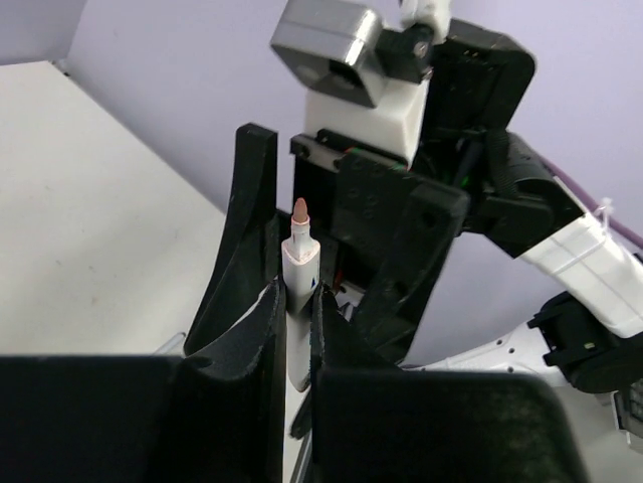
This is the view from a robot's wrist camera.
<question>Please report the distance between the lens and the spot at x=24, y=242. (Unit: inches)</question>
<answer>18.3</answer>
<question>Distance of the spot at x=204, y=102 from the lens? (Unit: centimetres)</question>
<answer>69.9</answer>
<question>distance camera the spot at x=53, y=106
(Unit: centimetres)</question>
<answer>61.8</answer>
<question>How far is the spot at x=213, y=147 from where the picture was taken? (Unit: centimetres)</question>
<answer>73.9</answer>
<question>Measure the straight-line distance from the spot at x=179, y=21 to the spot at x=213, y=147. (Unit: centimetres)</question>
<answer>21.1</answer>
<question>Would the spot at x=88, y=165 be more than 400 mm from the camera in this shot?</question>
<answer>yes</answer>
